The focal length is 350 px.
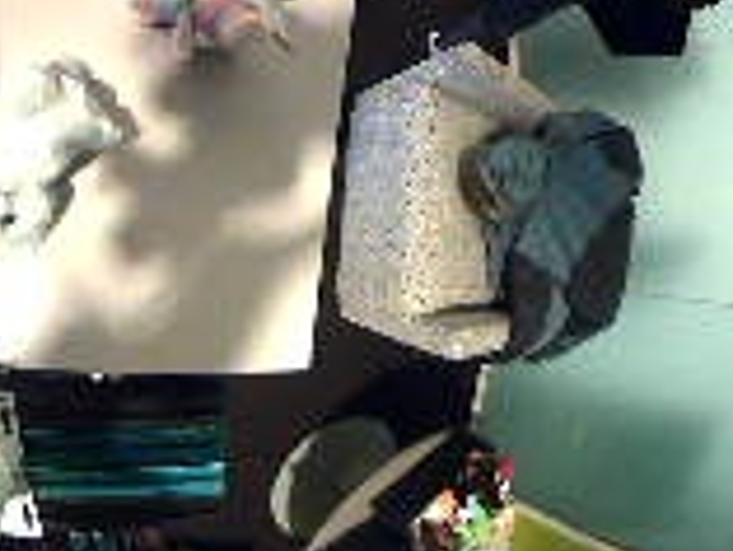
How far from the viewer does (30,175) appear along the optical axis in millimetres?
176

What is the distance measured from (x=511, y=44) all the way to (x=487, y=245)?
171.5 cm

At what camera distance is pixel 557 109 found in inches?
42.25

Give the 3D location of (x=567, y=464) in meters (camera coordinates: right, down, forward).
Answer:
(1.085, 1.013, 1.601)

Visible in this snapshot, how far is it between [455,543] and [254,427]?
777mm

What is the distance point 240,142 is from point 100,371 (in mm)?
260

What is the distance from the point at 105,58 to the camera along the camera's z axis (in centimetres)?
22.6

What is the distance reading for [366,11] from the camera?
1.25 m

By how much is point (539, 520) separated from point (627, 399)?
2.404 ft

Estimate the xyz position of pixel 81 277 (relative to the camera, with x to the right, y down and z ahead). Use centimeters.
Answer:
(-24.6, 0.5, 24.4)

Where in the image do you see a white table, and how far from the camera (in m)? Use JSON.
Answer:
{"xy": [198, 268], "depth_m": 0.308}

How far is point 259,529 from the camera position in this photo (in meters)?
1.22

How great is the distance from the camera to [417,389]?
1674 millimetres

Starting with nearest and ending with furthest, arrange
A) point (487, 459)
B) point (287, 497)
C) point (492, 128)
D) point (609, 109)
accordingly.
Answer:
point (487, 459)
point (492, 128)
point (287, 497)
point (609, 109)

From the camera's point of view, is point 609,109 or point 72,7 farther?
point 609,109

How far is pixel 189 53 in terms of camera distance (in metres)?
0.25

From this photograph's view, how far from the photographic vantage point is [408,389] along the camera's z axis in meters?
1.63

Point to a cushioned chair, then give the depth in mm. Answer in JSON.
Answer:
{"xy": [422, 207], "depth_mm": 916}

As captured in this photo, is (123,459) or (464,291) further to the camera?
(464,291)
